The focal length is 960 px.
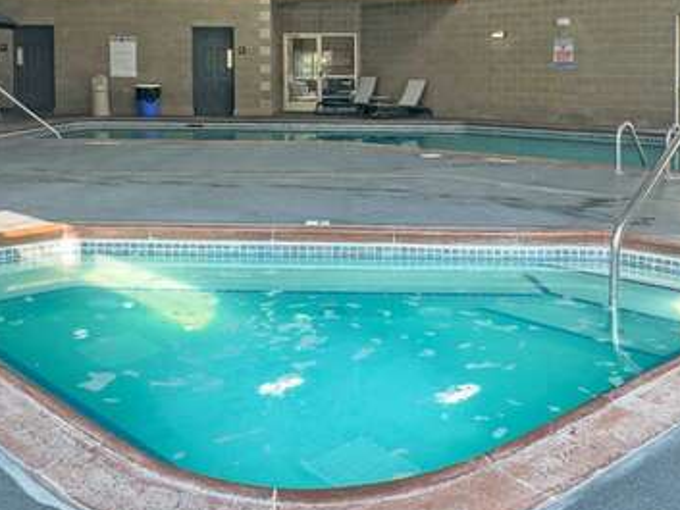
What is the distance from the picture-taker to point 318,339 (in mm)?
4298

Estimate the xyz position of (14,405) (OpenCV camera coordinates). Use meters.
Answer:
(-0.87, 0.40, 2.61)

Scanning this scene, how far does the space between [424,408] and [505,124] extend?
12.5 m

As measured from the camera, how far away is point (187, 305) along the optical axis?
4727 millimetres

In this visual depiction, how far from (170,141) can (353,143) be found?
2.29 metres

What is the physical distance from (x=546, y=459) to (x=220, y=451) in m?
1.21

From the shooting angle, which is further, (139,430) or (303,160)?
(303,160)

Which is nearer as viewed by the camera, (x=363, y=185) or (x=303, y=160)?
(x=363, y=185)

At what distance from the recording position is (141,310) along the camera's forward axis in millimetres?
4647

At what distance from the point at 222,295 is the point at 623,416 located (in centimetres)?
268

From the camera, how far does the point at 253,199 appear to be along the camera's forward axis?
672 cm

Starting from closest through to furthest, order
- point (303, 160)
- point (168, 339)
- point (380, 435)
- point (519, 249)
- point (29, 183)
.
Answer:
point (380, 435) < point (168, 339) < point (519, 249) < point (29, 183) < point (303, 160)

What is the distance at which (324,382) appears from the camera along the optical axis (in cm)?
380

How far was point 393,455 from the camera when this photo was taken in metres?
3.10

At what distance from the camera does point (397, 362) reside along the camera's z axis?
4010mm

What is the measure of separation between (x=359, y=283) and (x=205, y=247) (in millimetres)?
915

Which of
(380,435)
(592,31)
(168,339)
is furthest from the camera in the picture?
(592,31)

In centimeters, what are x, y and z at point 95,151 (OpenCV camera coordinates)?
(-266, -113, 1041)

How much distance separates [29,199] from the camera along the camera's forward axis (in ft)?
21.8

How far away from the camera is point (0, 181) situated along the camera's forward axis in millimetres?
7597

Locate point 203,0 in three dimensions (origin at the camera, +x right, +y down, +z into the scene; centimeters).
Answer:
(-252, -468, 1746)

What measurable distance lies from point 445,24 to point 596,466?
635 inches

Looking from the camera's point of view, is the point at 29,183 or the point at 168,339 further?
the point at 29,183
